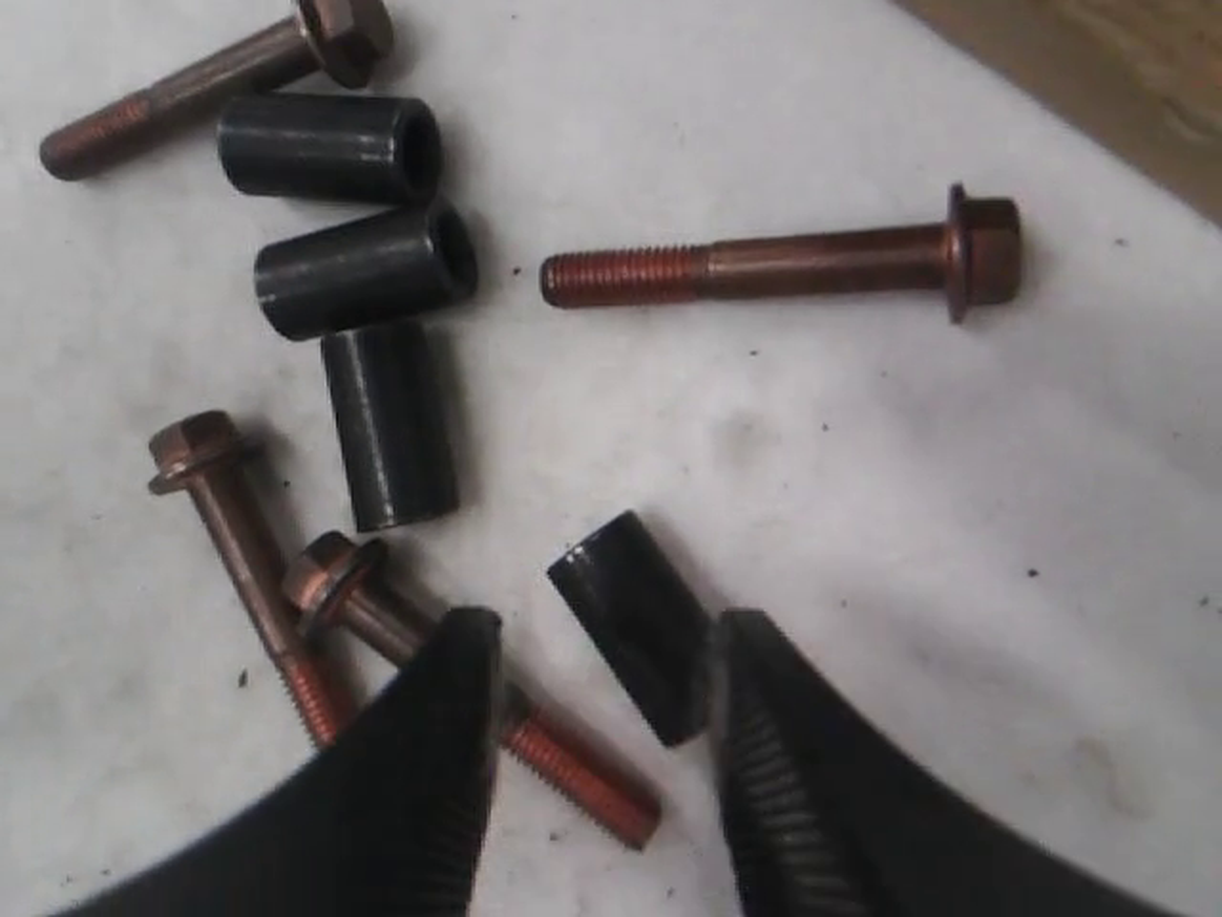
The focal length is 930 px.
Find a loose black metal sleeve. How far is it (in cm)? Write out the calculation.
Position in the image: (634, 621)
Edge pixels: (606, 660), (696, 598)
Size in pixels = √((696 − 606)² + (660 − 598)²) = 109 px
Actual size ≈ 1.7 cm
Distance = focal length × actual size ÷ size in pixels = 930 × 1.7 ÷ 109 = 14.5 cm
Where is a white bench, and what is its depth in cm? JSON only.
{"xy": [860, 495], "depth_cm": 15.3}
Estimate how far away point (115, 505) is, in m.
0.187
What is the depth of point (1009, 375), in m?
0.148
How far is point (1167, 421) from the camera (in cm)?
14.3
